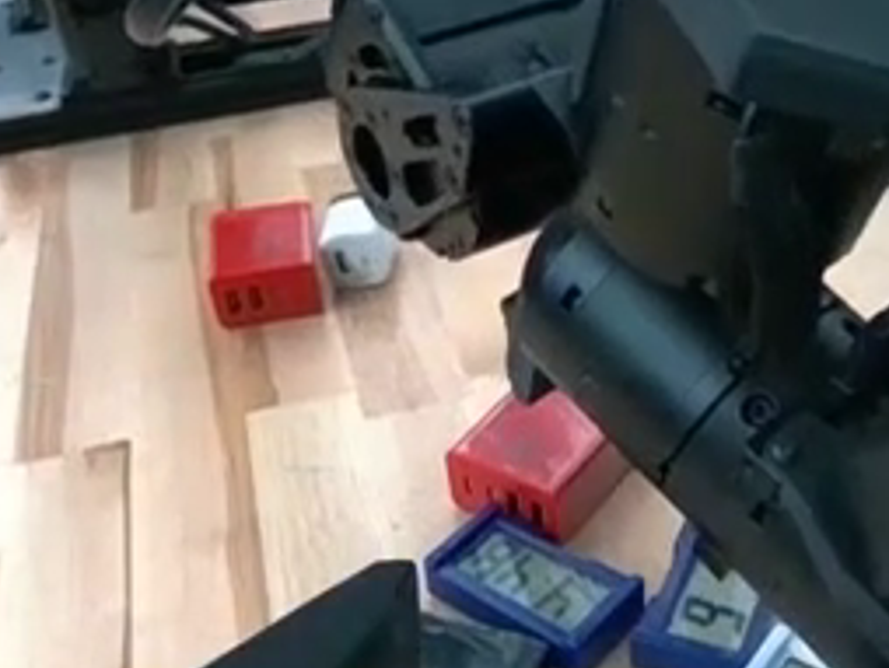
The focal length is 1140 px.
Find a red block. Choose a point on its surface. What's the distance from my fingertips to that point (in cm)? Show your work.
Where the fingertips would meet: at (675, 601), depth ≈ 11.0 cm
Red block: at (533, 463), depth ≈ 37.3 cm
Forward = object depth − fingertip depth = 37.3 − 11.0 = 26.3 cm
Right of the fingertips ≈ -2.2 cm
Down from the fingertips ≈ 0.1 cm
Distance = √(forward² + right² + down²) = √(26.3² + (-2.2)² + 0.1²) = 26.4 cm
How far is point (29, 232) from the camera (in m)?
0.563
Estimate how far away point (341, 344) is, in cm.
47.5
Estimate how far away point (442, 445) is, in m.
0.422
